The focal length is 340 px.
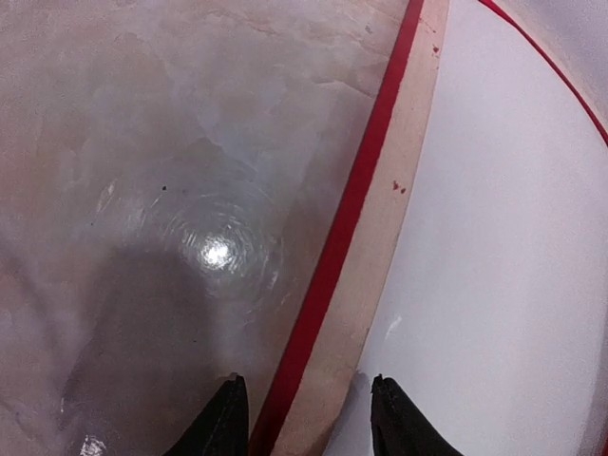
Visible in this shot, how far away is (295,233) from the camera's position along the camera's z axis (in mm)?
112

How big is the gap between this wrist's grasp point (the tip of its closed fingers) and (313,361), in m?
0.01

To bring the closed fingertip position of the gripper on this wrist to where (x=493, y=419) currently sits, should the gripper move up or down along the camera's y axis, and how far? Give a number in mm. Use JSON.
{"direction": "down", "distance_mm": 42}

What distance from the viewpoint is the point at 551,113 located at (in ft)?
0.60

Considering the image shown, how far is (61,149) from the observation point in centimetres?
8.9

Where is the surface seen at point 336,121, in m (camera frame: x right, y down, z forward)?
(0.012, -0.042, 0.126)

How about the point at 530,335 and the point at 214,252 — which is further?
the point at 530,335

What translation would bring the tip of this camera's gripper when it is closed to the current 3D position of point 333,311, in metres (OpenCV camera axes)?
(0.008, -0.024, 0.013)

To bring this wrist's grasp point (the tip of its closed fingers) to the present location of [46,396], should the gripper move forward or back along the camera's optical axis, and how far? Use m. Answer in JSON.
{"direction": "back", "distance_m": 0.020}

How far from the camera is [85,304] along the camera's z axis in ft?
0.28

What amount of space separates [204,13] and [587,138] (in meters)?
0.29

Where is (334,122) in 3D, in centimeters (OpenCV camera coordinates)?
(1.2, -4.1, 12.5)

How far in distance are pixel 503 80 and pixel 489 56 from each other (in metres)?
0.02

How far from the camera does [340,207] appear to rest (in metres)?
0.12

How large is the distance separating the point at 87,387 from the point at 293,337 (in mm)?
69

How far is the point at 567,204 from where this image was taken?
171mm

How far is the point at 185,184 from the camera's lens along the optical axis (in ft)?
0.34

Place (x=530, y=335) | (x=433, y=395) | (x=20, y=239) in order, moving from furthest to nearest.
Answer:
1. (x=530, y=335)
2. (x=433, y=395)
3. (x=20, y=239)

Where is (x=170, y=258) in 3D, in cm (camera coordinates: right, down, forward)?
(-4.1, 0.9, 9.7)

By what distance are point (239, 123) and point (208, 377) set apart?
8.5 cm

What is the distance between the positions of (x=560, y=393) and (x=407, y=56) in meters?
0.22

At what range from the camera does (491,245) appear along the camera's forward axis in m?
0.14

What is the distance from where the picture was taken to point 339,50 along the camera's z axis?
13.3 cm

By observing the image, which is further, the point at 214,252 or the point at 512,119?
the point at 512,119

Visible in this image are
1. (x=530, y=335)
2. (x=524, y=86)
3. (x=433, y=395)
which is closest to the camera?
(x=433, y=395)

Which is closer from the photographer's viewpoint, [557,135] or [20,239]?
[20,239]
